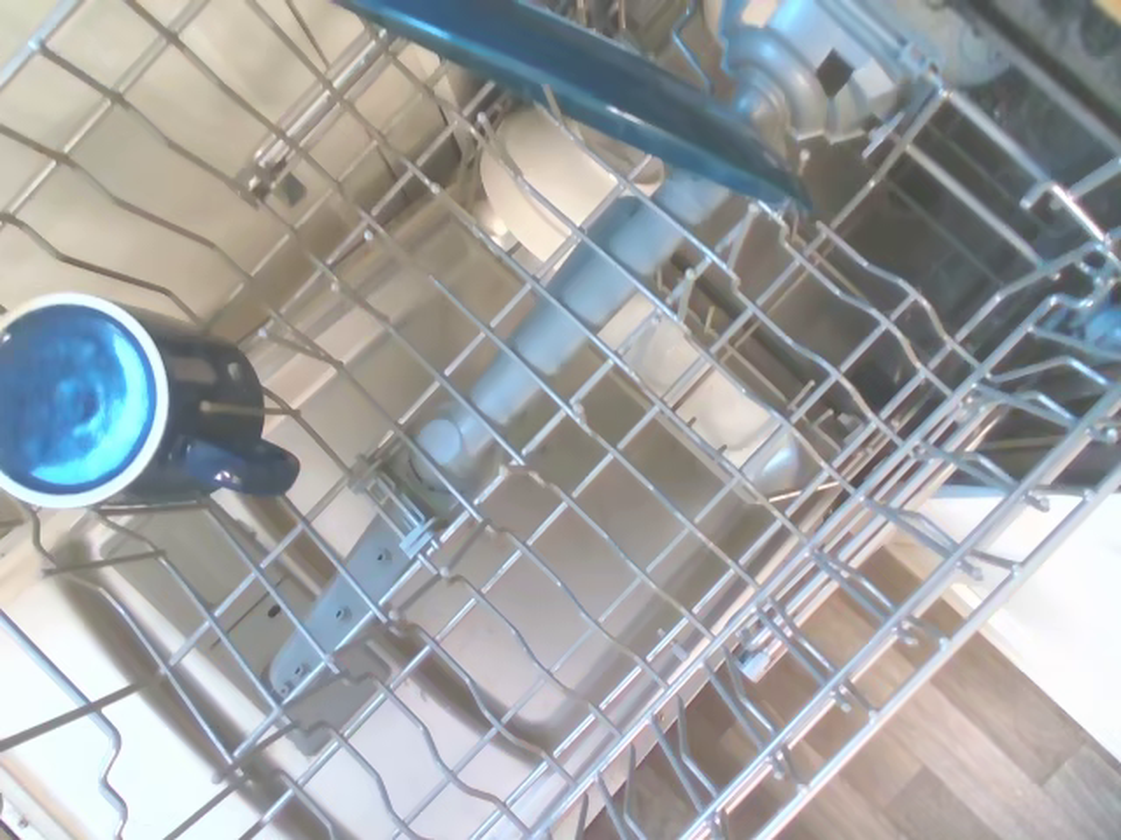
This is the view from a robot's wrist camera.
Query: How long does the handle measure from end to end?
Result: Around 5.2 centimeters
Query: Wider than 1 centimeter? I mean the handle.
Result: Yes
